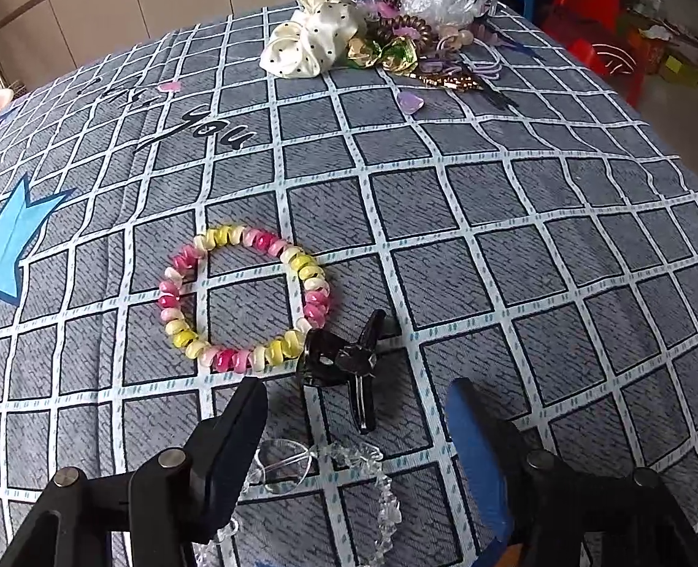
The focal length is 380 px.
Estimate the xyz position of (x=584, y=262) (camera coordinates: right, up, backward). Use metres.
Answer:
(0.112, 0.010, -0.155)

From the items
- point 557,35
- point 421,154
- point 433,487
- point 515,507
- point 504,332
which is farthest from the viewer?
point 557,35

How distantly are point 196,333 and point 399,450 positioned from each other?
0.292 ft

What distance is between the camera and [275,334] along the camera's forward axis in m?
0.141

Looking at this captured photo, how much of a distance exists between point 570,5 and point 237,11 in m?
1.219

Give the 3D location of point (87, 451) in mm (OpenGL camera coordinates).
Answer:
(-105, -67, -114)

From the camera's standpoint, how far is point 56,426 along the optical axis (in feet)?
0.389

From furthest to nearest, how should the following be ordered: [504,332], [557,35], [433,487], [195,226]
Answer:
[557,35]
[195,226]
[504,332]
[433,487]

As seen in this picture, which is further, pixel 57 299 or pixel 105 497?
pixel 57 299

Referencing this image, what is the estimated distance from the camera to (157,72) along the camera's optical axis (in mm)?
268

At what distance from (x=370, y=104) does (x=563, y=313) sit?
6.46 inches

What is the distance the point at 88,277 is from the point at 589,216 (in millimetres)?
261

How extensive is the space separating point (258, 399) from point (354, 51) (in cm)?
23.5

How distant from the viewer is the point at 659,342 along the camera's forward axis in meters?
0.131

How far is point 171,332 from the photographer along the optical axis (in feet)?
0.452

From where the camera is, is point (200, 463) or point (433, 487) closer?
point (200, 463)

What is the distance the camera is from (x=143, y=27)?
34.66 inches

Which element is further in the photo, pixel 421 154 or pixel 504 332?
pixel 421 154

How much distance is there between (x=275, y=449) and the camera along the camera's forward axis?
0.118 m

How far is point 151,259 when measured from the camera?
0.162 m

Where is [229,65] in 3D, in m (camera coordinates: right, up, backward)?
(-0.098, 0.178, -0.261)

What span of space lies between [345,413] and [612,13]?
5.803 ft

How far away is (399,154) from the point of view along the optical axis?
7.48 inches
